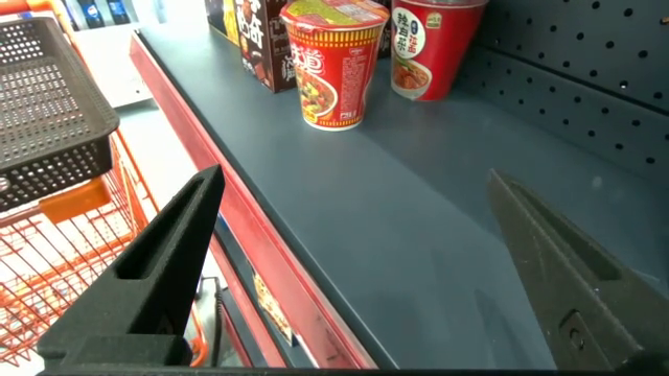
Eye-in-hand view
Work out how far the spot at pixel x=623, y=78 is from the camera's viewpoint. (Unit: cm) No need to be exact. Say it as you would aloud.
Twenty-nine centimetres.
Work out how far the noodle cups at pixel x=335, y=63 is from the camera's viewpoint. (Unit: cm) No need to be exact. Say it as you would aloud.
Twenty-eight centimetres.
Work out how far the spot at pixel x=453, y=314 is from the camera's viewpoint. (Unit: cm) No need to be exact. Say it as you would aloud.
Nineteen centimetres.
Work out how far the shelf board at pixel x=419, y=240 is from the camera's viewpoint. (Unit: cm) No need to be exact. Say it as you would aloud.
Twenty-three centimetres.
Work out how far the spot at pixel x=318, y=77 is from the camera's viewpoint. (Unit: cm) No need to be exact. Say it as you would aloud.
Twenty-nine centimetres.
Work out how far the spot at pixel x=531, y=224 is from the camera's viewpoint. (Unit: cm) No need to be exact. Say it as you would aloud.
Nine centimetres.
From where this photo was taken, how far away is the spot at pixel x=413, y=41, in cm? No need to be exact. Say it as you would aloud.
Thirty-five centimetres.
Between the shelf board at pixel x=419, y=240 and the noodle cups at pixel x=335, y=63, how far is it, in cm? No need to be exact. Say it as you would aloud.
Sixteen centimetres.
